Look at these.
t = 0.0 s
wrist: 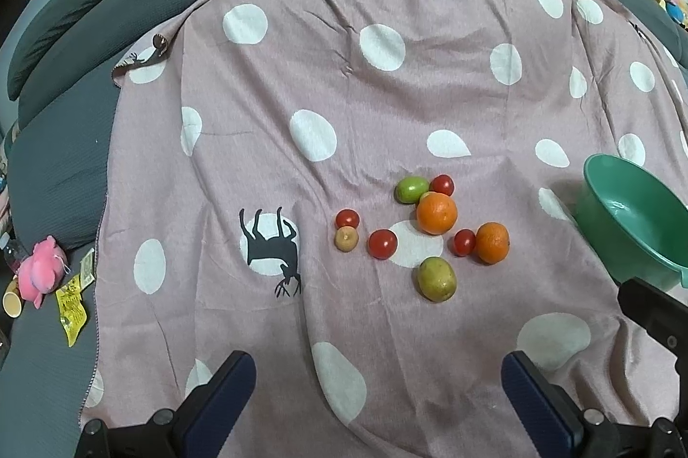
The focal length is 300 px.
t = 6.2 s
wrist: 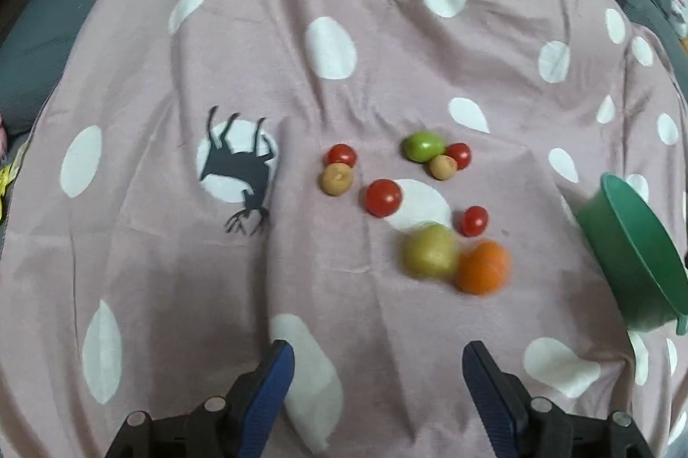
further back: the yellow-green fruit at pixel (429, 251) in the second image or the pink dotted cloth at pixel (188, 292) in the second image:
yellow-green fruit
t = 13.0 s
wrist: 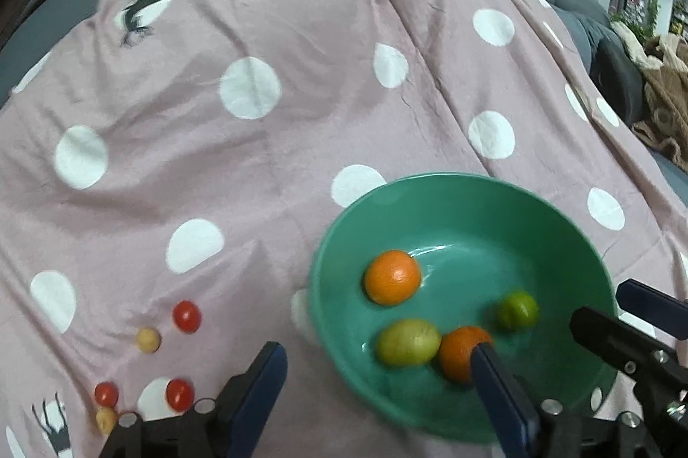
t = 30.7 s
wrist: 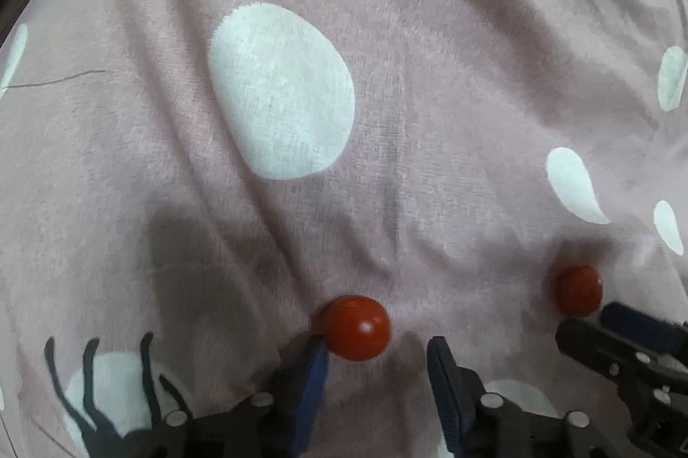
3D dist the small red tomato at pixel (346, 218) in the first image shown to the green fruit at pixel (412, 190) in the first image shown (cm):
8.7
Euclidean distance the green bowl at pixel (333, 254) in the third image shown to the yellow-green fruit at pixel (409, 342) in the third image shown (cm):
7.7
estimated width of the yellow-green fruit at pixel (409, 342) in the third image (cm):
4.5
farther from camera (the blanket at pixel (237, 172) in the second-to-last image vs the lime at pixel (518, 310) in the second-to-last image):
blanket
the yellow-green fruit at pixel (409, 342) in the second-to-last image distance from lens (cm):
19.2
